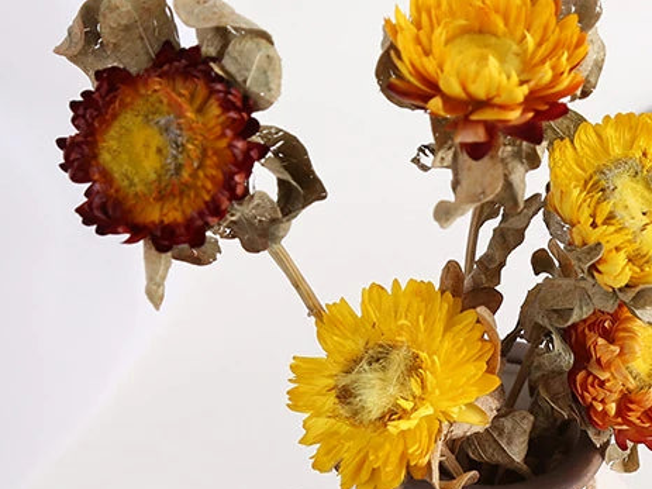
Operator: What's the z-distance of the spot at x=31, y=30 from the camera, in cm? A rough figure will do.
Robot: 88
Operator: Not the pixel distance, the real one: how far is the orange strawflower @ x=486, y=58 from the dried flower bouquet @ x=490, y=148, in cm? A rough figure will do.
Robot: 2
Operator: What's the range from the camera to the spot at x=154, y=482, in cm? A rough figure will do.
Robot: 84
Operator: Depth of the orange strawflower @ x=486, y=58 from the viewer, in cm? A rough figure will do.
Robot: 51
